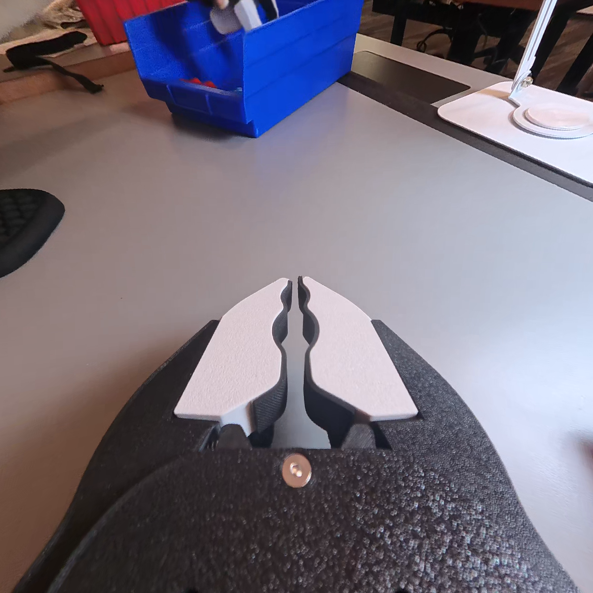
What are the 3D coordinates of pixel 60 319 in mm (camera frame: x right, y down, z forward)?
(-193, 19, 203)

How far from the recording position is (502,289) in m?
0.188

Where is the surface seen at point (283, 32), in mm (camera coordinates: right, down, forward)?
(-15, -300, 283)

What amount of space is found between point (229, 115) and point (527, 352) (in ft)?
1.260

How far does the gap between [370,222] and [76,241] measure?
0.296m

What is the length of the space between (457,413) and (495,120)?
411mm

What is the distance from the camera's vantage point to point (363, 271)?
207 millimetres

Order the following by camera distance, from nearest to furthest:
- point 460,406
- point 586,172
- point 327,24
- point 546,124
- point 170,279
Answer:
1. point 460,406
2. point 170,279
3. point 586,172
4. point 546,124
5. point 327,24

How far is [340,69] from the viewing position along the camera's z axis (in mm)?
415

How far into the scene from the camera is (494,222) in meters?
0.225

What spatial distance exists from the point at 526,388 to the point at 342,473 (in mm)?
167

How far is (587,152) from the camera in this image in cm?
26.5

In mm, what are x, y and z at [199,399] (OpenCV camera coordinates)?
(-26, 28, 67)

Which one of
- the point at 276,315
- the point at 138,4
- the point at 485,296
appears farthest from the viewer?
the point at 138,4

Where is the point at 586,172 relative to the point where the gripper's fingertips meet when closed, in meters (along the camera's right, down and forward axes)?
(0.287, -0.114, 0.102)

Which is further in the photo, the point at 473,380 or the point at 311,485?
the point at 473,380

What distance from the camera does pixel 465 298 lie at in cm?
18.7

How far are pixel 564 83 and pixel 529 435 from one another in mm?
2008

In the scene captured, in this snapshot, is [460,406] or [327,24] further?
[327,24]

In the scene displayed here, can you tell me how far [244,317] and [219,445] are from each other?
1.88 inches

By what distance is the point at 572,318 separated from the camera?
17.2cm

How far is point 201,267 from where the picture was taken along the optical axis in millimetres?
222

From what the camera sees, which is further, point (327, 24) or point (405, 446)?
point (327, 24)

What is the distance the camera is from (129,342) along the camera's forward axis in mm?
187

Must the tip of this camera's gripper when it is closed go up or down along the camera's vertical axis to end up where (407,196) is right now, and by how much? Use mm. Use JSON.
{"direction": "up", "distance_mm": 94}

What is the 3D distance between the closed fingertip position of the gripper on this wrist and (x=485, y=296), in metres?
0.148

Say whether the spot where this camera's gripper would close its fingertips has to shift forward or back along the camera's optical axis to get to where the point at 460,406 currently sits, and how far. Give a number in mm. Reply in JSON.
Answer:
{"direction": "back", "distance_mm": 79}
